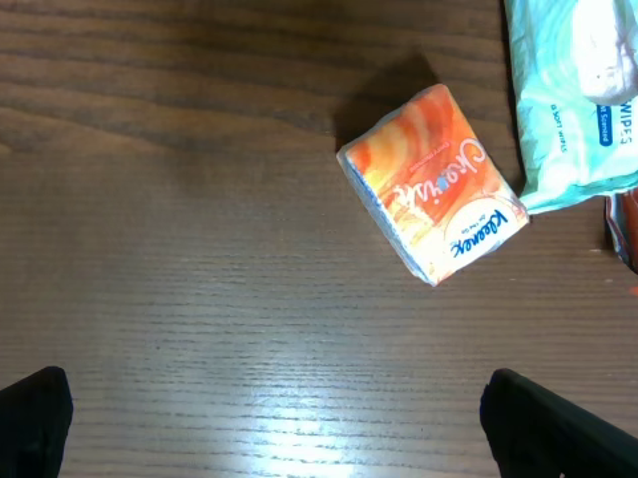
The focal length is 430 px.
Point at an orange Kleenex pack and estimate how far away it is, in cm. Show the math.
Position in the image: (445, 207)
Endpoints: (387, 117), (477, 256)
Apparent size = √((477 − 387)² + (256 − 117)²) = 166 px
Physical size ≈ 7.2 cm
Distance from the camera = focal length × physical size ÷ apparent size = 430 × 7.2 ÷ 166 = 18.7 cm
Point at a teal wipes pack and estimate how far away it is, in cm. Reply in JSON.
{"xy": [598, 148], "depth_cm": 18.0}
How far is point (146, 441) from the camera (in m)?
0.227
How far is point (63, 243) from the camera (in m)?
0.211
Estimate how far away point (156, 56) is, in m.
0.200
